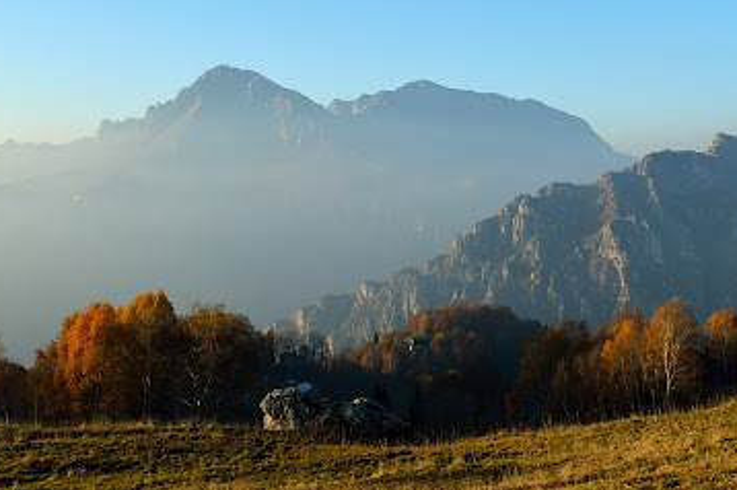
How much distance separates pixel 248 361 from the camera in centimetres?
5932

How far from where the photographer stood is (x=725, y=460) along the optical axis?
48.2ft

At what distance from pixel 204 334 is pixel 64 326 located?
1487 centimetres

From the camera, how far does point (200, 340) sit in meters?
57.9

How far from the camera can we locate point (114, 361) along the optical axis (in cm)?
5690

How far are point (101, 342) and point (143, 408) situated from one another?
6.19 metres

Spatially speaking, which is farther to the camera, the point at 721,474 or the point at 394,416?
the point at 394,416

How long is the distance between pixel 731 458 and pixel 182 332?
49.2 meters

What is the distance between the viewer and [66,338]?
200ft

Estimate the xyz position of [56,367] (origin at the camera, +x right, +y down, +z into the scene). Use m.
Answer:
(-26.22, 10.28, 63.29)

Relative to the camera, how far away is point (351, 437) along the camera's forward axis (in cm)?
3218

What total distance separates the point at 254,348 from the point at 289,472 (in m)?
38.5

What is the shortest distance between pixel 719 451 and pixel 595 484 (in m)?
4.46

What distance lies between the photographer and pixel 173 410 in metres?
59.6

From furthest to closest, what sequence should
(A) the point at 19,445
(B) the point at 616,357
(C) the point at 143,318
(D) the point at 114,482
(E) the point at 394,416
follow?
(B) the point at 616,357, (C) the point at 143,318, (E) the point at 394,416, (A) the point at 19,445, (D) the point at 114,482

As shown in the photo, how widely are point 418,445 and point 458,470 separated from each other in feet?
26.8

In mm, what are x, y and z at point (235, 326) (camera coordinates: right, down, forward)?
(-11125, 6939, 61479)

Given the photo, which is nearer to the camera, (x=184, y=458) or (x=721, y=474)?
(x=721, y=474)

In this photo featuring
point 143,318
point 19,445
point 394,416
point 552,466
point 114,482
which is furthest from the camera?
point 143,318

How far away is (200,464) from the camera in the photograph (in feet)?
86.5

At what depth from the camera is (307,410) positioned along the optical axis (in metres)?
33.9

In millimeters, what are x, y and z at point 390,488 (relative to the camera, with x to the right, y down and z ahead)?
(739, 6814, 19568)

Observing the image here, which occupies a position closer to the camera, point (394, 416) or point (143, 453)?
point (143, 453)
